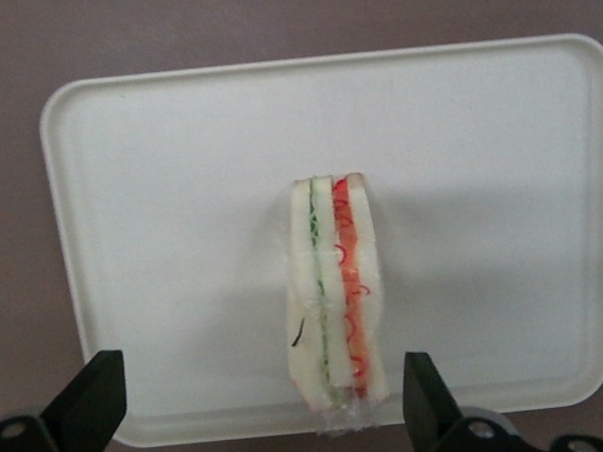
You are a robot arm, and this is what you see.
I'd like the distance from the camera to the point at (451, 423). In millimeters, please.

About 114 mm.

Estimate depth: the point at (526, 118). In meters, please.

About 0.316 m.

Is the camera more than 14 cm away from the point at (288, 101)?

Yes.

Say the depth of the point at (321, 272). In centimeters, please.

About 29.8 cm.

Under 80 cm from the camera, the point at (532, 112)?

Yes.

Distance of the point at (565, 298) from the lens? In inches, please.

About 13.5 in.

